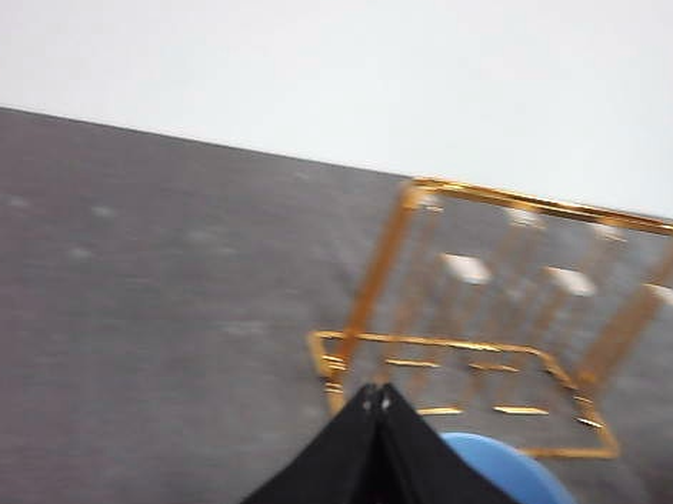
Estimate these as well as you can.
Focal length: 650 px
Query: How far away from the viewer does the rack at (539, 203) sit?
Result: Approximately 40.2 cm
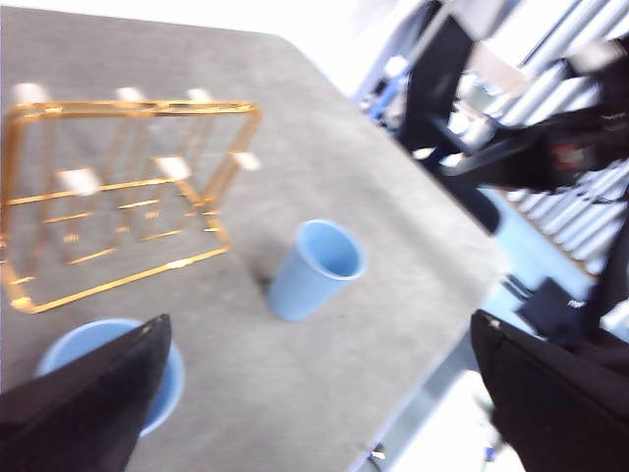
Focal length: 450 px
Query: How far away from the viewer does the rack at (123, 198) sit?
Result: Approximately 52.4 cm
